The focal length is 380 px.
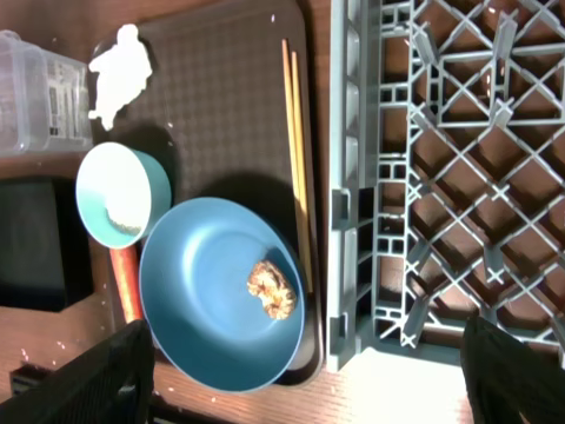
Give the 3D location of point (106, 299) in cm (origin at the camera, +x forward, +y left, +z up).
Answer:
(54.1, 24.0, -12.0)

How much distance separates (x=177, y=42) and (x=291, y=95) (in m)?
0.162

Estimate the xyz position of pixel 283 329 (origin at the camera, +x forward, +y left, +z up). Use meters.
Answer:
(0.402, -0.001, -0.123)

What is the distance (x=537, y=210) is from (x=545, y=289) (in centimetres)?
6.5

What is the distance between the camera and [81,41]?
51.3 cm

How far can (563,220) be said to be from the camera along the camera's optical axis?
0.937 feet

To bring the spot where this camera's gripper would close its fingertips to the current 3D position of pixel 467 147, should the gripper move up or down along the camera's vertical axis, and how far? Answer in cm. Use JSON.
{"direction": "up", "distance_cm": 8.6}

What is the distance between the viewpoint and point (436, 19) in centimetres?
30.7

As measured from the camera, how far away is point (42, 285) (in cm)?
59.9

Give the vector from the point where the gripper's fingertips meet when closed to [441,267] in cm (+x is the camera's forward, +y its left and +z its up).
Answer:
(22.2, -12.9, -1.3)

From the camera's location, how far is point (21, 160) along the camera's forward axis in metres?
0.594

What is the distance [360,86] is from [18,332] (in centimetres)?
67.1

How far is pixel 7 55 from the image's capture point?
18.96 inches

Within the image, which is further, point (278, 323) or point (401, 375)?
point (278, 323)

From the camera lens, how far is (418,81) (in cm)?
31.7

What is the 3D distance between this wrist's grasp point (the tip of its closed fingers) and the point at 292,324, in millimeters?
308

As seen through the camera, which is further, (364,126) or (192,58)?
(192,58)

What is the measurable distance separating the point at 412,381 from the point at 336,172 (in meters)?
0.226

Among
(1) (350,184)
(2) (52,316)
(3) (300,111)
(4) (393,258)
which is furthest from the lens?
(2) (52,316)

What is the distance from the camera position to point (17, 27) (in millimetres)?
571

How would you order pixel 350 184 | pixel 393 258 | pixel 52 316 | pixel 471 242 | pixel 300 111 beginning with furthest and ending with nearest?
pixel 52 316 > pixel 300 111 > pixel 393 258 > pixel 471 242 > pixel 350 184

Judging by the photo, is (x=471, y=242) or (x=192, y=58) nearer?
(x=471, y=242)

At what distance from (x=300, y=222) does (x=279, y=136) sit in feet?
0.297

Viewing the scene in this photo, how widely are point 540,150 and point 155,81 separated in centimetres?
40.5

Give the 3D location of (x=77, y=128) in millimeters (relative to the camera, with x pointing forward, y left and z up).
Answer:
(489, 253, 103)

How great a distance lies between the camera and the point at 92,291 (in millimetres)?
551

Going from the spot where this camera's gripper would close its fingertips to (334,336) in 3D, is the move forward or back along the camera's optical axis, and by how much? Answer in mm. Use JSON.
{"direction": "forward", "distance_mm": 197}
